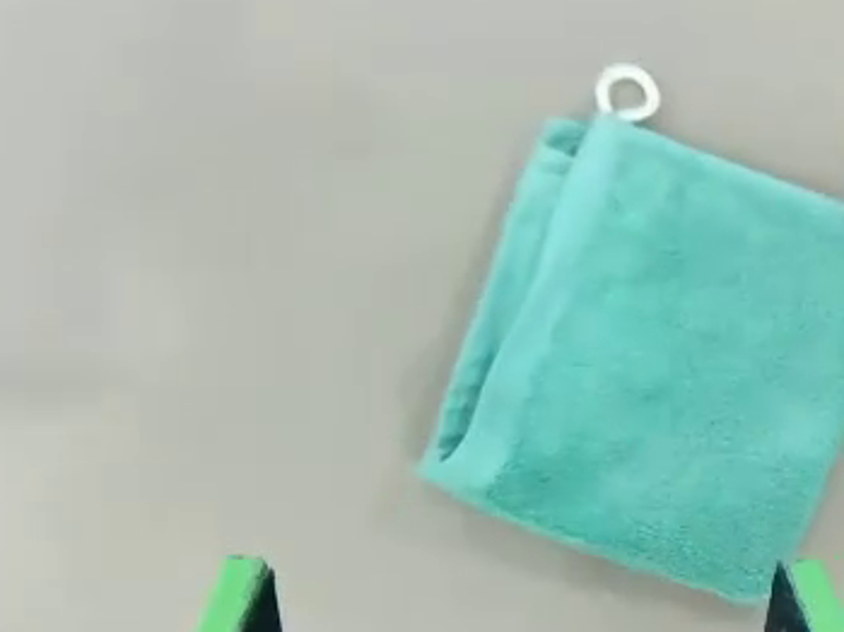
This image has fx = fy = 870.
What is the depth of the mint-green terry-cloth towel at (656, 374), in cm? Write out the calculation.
Real size ≈ 18.2 cm
Endpoints: (591, 551), (736, 164)
Apparent size = √((736 - 591)² + (551 - 164)²) = 413 px
Depth = focal length · real size / apparent size = 870 · 18.2 / 413 = 38.3 cm
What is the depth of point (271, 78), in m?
0.401
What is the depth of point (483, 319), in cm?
37.8
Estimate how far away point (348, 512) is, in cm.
39.3
